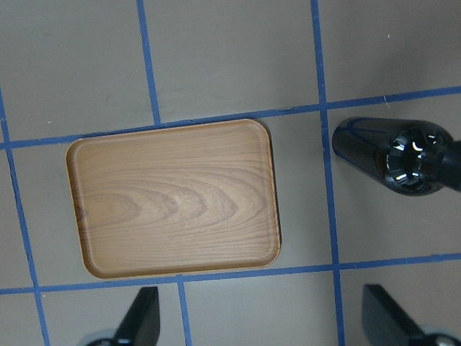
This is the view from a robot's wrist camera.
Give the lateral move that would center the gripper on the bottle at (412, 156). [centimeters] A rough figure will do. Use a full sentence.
The left/right gap between the gripper fingers and the bottle at (412, 156) measures 15 cm to the right.
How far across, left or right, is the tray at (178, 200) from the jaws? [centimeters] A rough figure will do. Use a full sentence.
Centering the tool tip on the tray at (178, 200) calls for a sideways translation of 10 cm to the left.
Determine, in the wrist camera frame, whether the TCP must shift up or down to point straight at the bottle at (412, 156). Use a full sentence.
Seen from the hand camera, aiming at the bottle at (412, 156) calls for a shift up.
